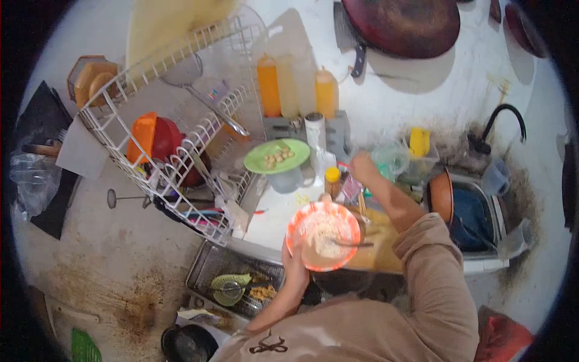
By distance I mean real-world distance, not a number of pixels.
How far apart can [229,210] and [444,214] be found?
74.7 cm

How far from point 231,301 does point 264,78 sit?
854mm

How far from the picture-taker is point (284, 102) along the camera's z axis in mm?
605

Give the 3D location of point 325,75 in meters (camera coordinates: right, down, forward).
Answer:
(0.097, -0.335, 0.485)

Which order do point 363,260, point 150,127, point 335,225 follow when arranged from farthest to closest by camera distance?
point 335,225
point 363,260
point 150,127

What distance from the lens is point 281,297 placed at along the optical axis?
1.189 ft

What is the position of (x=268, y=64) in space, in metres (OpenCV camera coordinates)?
(-0.082, -0.387, 0.497)

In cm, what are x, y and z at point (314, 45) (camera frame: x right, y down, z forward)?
(6.5, -42.8, 44.4)

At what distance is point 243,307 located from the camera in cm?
62.3

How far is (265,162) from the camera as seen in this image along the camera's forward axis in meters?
0.557

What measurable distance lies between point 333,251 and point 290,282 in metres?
0.159

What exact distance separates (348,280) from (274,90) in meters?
1.071

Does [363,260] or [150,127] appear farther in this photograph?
[363,260]

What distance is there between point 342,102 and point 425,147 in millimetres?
333

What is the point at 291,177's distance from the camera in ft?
2.007

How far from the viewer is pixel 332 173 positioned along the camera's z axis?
0.547 meters

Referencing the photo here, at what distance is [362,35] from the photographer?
35.4 cm

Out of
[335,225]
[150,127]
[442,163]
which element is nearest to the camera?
[150,127]

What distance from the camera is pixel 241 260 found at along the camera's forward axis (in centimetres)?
78.5

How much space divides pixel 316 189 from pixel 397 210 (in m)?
0.355

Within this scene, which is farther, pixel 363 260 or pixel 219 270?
pixel 219 270

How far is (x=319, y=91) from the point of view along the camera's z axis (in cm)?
53.3
